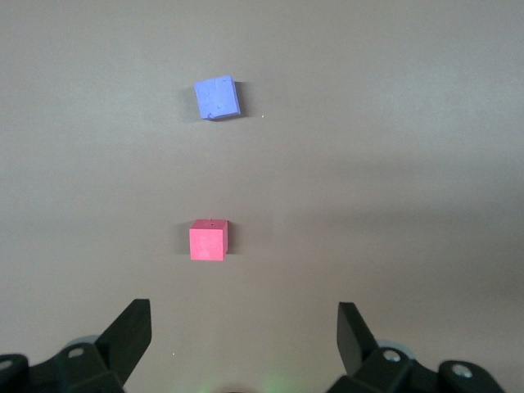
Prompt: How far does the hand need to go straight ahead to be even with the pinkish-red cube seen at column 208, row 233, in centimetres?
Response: Still 39.7 centimetres.

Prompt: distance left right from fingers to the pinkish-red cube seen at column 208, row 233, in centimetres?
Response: Probably 9.0 centimetres left.

